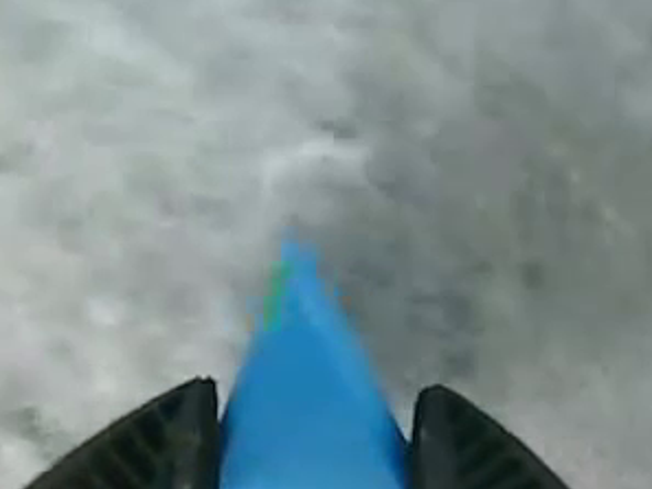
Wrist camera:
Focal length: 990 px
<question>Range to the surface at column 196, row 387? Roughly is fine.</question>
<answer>12 cm</answer>
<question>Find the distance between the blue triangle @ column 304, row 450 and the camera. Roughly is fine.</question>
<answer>12 cm</answer>
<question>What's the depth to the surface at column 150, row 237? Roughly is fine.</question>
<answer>13 cm</answer>
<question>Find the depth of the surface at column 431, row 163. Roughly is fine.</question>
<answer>13 cm</answer>
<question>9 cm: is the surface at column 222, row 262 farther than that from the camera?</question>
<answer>Yes</answer>
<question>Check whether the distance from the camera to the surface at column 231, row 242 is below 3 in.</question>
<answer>No</answer>
